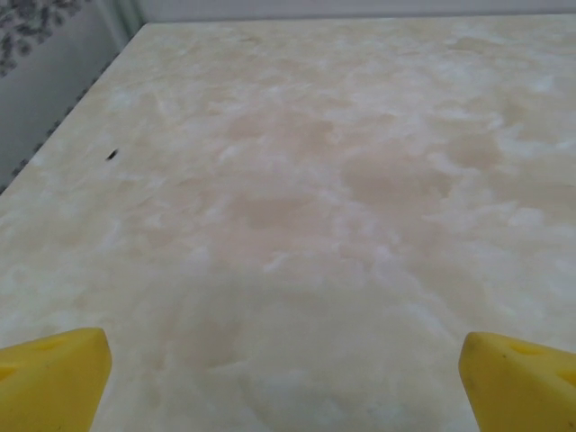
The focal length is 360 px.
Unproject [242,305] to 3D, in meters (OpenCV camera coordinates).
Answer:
(-0.022, 0.049, 0.199)

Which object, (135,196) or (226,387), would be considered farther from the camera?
(135,196)

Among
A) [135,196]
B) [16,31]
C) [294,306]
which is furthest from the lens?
[16,31]

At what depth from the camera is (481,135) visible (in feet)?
0.844

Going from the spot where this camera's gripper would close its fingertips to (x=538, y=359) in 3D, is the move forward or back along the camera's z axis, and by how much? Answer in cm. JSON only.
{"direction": "back", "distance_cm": 2.0}

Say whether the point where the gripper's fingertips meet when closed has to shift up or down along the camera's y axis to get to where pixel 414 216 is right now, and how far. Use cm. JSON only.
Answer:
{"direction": "up", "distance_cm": 3.6}

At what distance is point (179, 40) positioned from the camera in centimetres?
40.2

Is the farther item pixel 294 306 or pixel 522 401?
pixel 294 306

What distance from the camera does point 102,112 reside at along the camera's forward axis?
1.087 ft

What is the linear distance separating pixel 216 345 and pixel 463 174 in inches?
7.54

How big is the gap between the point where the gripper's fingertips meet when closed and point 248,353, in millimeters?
98

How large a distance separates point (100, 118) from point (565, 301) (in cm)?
37.2

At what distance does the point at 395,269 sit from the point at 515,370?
5.10 inches

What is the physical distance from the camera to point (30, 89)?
13.23 inches

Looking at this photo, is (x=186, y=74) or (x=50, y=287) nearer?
(x=50, y=287)

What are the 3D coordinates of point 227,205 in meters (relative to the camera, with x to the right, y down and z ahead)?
(-0.038, -0.009, 0.244)

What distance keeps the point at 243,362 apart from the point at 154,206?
0.426 ft

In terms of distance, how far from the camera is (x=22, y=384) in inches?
2.54

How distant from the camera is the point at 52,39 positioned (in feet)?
1.187

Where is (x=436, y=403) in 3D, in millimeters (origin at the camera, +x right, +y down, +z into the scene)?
(70, 84, 160)

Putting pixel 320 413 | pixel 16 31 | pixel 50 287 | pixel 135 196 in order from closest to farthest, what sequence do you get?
pixel 320 413, pixel 50 287, pixel 135 196, pixel 16 31

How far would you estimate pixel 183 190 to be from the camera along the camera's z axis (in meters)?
0.258

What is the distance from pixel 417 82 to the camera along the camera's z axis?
0.995ft

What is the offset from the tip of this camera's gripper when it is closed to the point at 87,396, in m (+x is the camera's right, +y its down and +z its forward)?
(-0.048, 0.009, -0.008)

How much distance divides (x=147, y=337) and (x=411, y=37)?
13.94 inches

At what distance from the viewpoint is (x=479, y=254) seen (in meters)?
0.201

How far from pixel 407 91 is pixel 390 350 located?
21.9 centimetres
